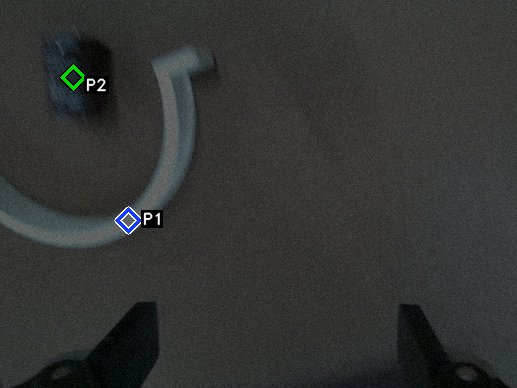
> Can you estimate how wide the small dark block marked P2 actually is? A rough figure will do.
I'd say 4 centimetres.
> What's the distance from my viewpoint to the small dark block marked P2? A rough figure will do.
Its depth is about 23 centimetres.
